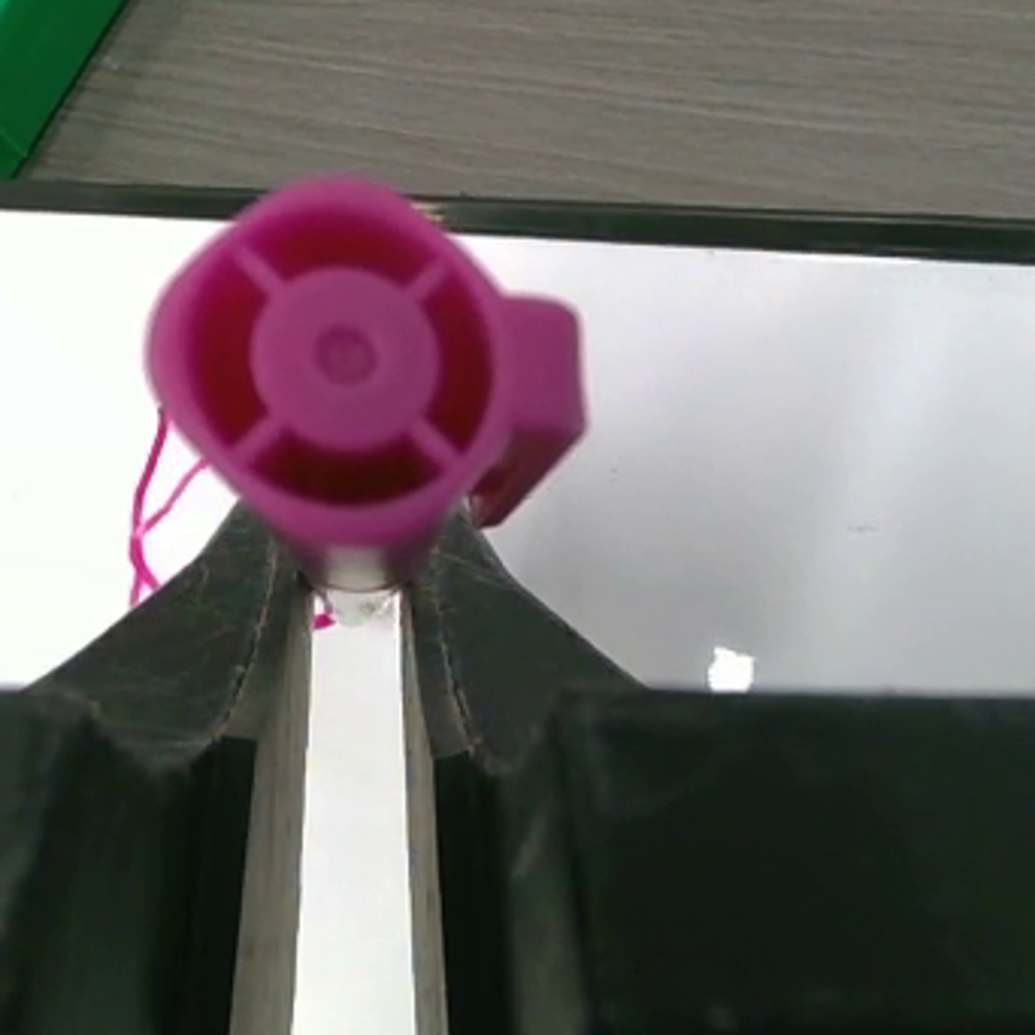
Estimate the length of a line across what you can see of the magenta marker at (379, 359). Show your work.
True span ~ 1.7 cm
Edges: (236, 489), (479, 271)
Span in the image = sqrt((479 - 236)**2 + (489 - 271)**2) = 326 px
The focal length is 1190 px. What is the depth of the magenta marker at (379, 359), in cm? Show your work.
Depth = focal length * true span / span in the image = 1190 * 1.7 / 326 = 6.2 cm
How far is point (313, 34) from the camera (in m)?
0.466
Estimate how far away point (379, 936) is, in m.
0.208
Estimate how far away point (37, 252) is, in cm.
21.9
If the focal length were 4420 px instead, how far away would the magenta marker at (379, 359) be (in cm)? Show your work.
Depth = focal length * true span / span in the image = 4420 * 1.7 / 326 = 23.0 cm
